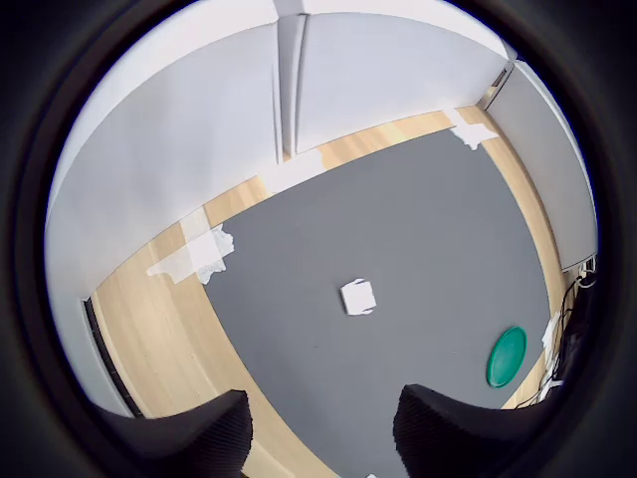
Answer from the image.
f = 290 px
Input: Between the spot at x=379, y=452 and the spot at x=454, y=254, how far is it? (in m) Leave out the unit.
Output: 0.236
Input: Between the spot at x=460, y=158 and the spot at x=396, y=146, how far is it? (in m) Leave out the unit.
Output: 0.092
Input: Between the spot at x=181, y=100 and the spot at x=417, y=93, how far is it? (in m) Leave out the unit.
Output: 0.250
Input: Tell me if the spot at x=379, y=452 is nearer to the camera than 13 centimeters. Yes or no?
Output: no
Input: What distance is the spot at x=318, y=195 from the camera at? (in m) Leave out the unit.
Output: 0.267
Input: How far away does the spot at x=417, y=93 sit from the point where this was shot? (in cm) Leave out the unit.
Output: 25.0
